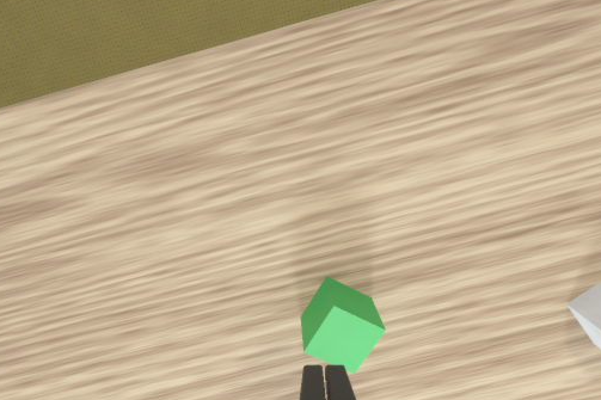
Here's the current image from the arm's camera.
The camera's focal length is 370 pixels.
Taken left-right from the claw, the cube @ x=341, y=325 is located 2.0 cm right.
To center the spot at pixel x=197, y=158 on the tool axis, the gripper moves 7.8 cm left and 6.0 cm up.
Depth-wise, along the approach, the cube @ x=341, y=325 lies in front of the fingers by 10.0 cm.
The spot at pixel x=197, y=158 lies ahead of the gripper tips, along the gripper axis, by 13.6 cm.
